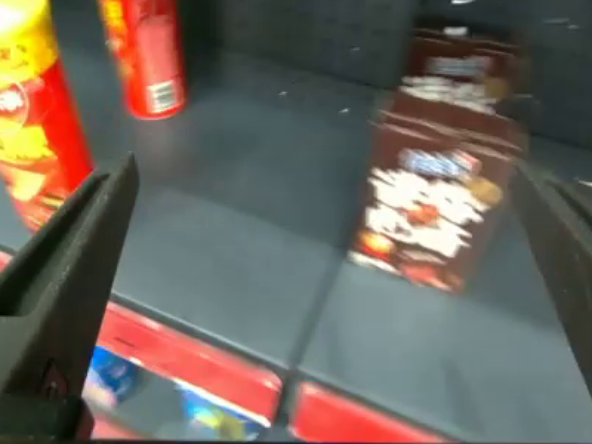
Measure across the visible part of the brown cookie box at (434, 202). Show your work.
True size: about 14.2 cm
Endpoints: (415, 281), (458, 107)
Apparent size = sqrt((458 - 415)^2 + (281 - 107)^2) = 179 px
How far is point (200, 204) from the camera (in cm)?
44.3
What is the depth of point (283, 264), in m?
0.403
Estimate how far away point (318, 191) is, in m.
0.459
